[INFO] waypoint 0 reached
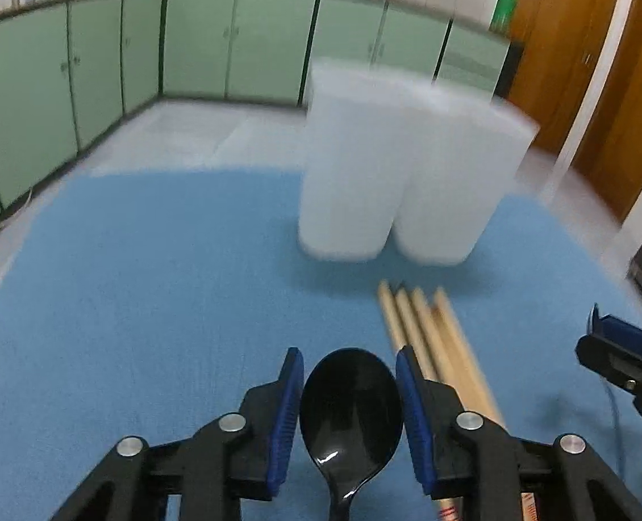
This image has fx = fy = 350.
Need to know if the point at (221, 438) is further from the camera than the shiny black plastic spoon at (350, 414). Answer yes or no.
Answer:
No
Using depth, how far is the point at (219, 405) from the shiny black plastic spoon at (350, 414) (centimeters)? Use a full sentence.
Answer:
Measured point to point, the point at (219, 405) and the shiny black plastic spoon at (350, 414) are 7.4 centimetres apart.
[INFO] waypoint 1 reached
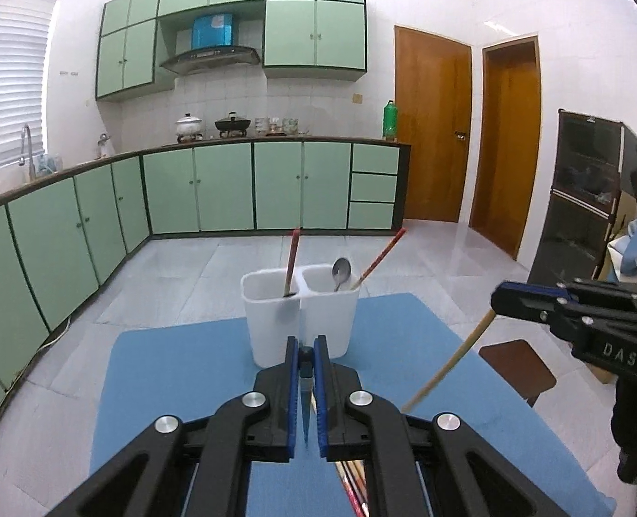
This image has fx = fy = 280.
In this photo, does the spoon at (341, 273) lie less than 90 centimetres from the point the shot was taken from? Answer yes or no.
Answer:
Yes
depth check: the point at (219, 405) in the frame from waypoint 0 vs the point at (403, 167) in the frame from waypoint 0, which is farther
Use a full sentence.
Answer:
Of the point at (219, 405) in the frame from waypoint 0 and the point at (403, 167) in the frame from waypoint 0, the more remote from the camera is the point at (403, 167) in the frame from waypoint 0.
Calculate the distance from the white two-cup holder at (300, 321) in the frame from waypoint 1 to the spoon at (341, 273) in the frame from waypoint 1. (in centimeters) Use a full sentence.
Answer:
Going straight from the white two-cup holder at (300, 321) in the frame from waypoint 1 to the spoon at (341, 273) in the frame from waypoint 1 covers 9.1 centimetres.
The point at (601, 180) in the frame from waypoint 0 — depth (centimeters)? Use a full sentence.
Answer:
In camera coordinates, the point at (601, 180) in the frame from waypoint 0 has a depth of 198.4 centimetres.
